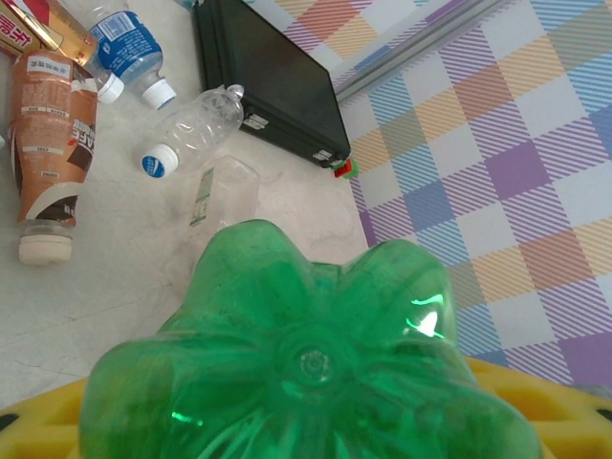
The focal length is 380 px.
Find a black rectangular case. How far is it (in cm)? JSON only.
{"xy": [292, 112], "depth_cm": 56.7}
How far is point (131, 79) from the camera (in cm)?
38.5
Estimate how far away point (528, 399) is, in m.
0.066
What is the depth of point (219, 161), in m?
0.423
